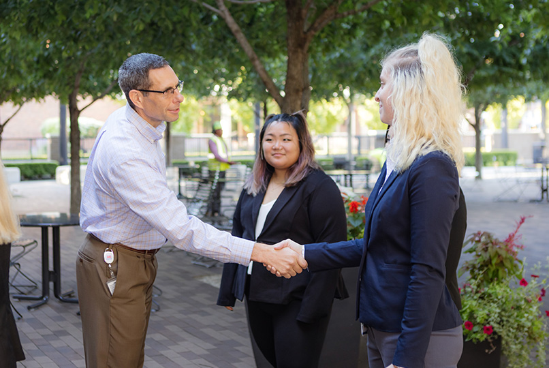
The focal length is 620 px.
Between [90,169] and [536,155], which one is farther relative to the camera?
[536,155]

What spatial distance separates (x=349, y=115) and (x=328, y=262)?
84.6 feet

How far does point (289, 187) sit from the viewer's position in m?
3.52

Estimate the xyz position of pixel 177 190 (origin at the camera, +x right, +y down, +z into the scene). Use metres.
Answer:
(-2.73, 0.18, 17.58)

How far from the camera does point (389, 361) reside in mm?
2258

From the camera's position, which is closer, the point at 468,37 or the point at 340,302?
the point at 340,302

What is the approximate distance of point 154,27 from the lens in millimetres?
8836

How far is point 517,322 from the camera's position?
4051 millimetres

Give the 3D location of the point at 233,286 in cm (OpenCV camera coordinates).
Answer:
(-24, 59, 360)

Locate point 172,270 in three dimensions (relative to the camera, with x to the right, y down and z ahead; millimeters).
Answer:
(-1400, 1185, 8594)

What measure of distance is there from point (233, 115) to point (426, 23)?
31.6 m

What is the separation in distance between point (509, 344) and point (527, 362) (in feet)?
0.74

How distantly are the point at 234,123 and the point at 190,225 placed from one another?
180ft

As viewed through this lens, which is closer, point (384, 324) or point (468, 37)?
point (384, 324)

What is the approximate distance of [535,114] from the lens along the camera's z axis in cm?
6412

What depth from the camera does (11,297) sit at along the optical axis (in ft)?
22.5

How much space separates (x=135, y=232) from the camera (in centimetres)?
277

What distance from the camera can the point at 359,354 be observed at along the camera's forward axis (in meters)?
4.18

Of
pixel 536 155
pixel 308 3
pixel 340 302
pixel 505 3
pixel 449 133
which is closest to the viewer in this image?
pixel 449 133

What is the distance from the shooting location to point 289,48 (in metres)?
7.05

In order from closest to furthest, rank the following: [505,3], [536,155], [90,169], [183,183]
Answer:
[90,169], [505,3], [183,183], [536,155]

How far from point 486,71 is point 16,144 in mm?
31082

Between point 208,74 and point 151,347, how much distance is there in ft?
33.9
